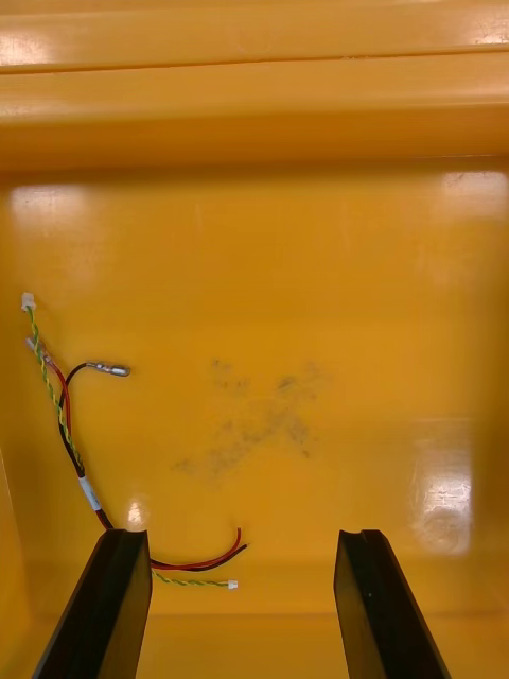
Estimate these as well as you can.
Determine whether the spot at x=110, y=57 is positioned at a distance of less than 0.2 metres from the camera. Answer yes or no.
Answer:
yes
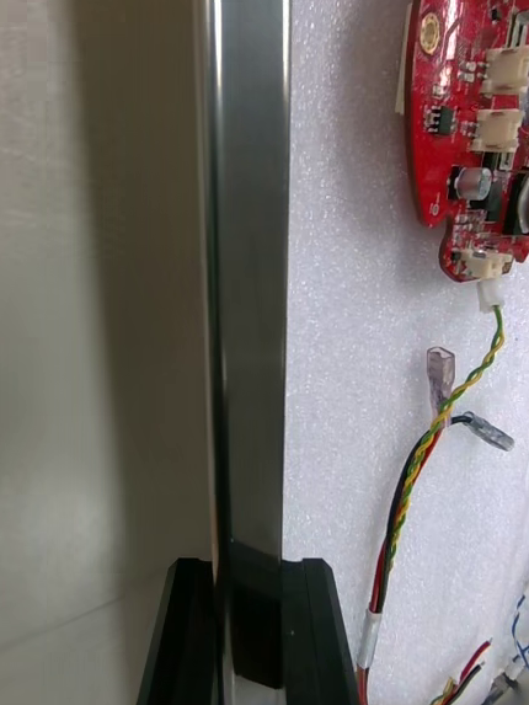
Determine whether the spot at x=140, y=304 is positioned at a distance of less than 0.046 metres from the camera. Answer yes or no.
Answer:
no
